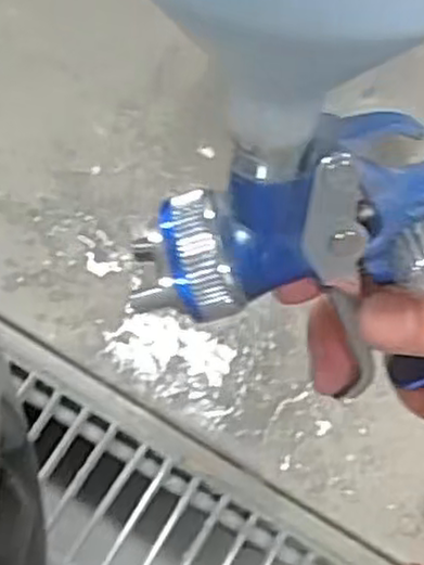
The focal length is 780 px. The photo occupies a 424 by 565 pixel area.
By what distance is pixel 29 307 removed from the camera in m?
1.05

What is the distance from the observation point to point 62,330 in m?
1.05

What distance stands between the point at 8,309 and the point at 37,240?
0.12 meters

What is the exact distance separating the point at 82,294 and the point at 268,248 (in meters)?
0.87

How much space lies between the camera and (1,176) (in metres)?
1.13

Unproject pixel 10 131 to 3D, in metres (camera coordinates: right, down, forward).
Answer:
(-0.298, -0.220, 1.155)

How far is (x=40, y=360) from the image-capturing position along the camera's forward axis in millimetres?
1024

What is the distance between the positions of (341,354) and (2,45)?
1120mm

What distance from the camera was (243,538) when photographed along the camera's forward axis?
0.99 meters

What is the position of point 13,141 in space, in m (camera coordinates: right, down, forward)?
(-0.292, -0.206, 1.152)

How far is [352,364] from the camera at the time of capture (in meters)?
0.27

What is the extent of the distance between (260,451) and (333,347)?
0.76 m

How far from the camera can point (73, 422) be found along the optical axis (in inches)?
40.26

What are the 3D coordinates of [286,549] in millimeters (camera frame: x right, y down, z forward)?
(94, 337, 969)

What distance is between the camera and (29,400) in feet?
3.42

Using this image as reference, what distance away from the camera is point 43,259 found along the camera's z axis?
1089 millimetres
